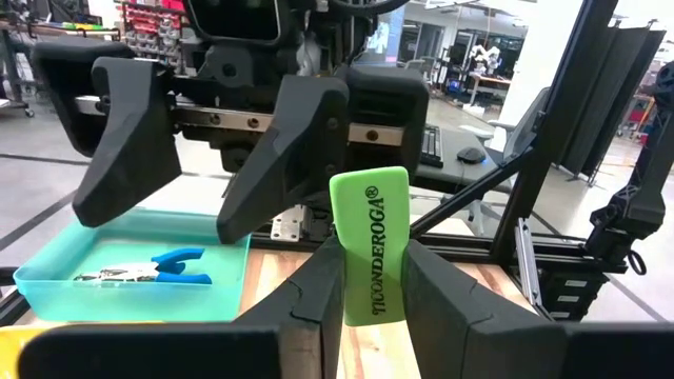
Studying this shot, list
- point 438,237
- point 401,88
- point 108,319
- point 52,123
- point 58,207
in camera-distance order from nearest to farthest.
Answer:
point 401,88 → point 108,319 → point 438,237 → point 58,207 → point 52,123

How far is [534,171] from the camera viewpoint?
0.604m

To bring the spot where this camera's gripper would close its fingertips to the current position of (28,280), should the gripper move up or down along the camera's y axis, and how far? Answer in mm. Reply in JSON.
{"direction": "down", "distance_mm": 89}

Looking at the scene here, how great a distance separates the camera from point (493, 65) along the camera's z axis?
435.2 cm

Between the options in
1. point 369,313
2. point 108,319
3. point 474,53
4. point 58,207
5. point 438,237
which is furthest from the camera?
point 474,53

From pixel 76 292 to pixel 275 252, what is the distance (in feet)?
0.969

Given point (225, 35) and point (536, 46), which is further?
point (536, 46)

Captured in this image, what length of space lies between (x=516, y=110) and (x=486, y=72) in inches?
34.59

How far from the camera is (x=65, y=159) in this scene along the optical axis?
2.725 meters

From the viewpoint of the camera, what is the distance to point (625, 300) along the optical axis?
2005mm

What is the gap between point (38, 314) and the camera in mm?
434

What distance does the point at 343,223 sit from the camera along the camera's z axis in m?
0.101

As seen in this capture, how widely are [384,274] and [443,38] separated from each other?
484.1 cm

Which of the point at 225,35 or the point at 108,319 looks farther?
the point at 108,319

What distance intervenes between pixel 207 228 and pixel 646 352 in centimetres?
63.5

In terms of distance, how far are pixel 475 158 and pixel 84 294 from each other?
3.279ft

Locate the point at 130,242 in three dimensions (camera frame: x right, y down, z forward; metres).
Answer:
(-0.372, 0.088, 0.600)

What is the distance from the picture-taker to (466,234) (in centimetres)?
77.2

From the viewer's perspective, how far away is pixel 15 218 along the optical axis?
1979 mm

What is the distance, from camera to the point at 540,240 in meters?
0.743

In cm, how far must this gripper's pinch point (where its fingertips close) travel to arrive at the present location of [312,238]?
53.0

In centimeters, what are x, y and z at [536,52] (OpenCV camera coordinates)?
(208.5, -149.4, 358.1)

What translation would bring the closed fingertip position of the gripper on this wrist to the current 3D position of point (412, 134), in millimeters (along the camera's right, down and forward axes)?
(20, -44, 32)

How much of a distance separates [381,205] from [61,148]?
3.717m

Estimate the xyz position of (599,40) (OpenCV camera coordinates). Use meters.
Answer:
(0.389, -0.228, 0.505)

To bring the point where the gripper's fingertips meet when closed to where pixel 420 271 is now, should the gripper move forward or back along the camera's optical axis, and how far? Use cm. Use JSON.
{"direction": "back", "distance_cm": 2.8}

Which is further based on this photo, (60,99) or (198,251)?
(198,251)
